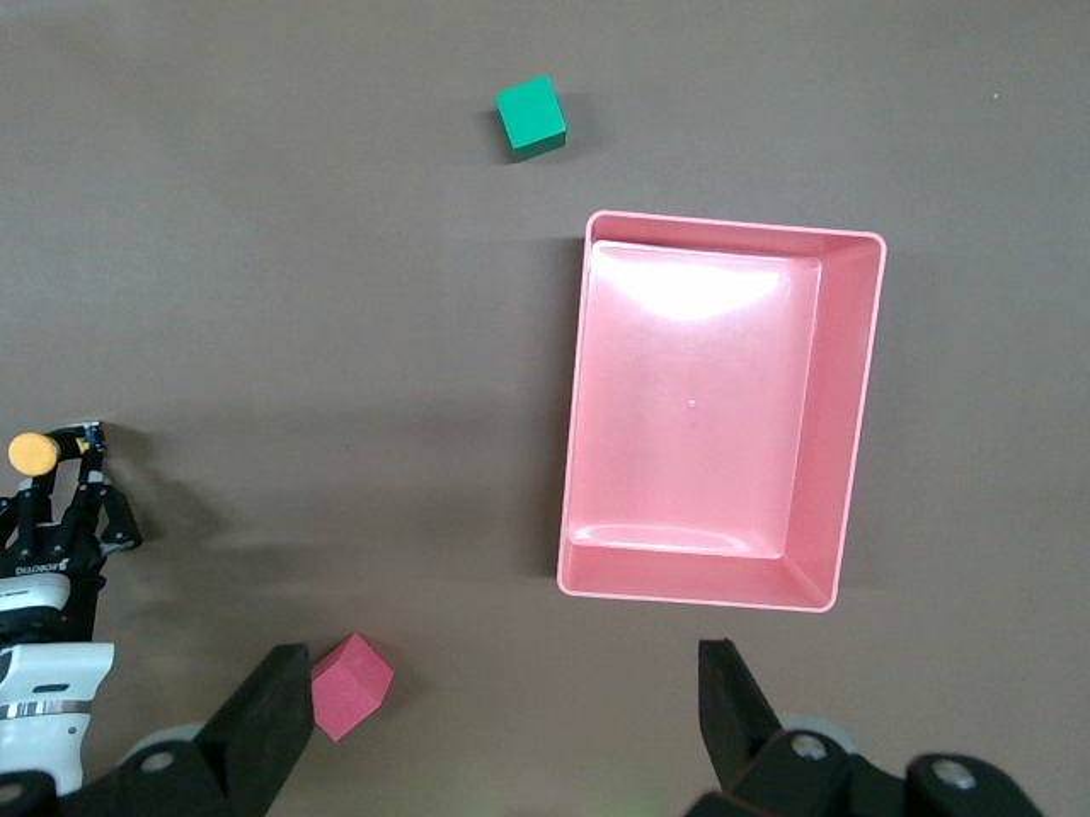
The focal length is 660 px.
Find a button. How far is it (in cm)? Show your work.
Position in the image: (33, 451)
Opposite edges: (34, 433), (34, 475)
Apparent size = 475 - 433 = 42 px
Real size ≈ 3.7 cm
Distance from the camera = focal length × real size / apparent size = 660 × 3.7 / 42 = 58.1 cm
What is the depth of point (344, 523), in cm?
66.7
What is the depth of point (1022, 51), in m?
0.596
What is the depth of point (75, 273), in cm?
63.3
